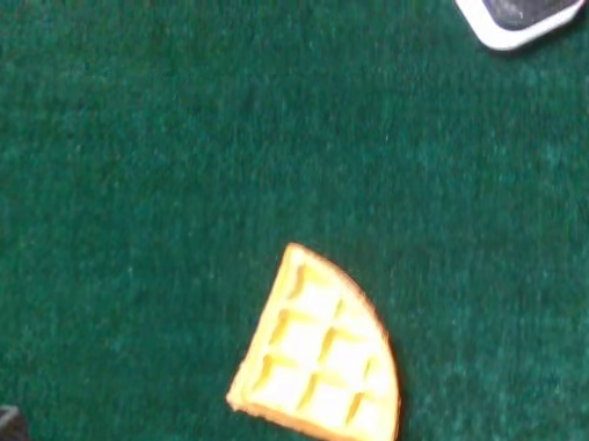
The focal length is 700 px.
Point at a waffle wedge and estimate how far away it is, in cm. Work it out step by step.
Location: (320, 360)
Endpoints: (257, 323), (399, 380)
Apparent span = √((399 - 257)² + (380 - 323)²) = 153 px
True span ≈ 7.3 cm
Depth = focal length × true span / apparent span = 700 × 7.3 / 153 = 33.4 cm
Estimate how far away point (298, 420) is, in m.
0.336
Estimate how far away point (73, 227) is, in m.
0.364
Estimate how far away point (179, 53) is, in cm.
37.5
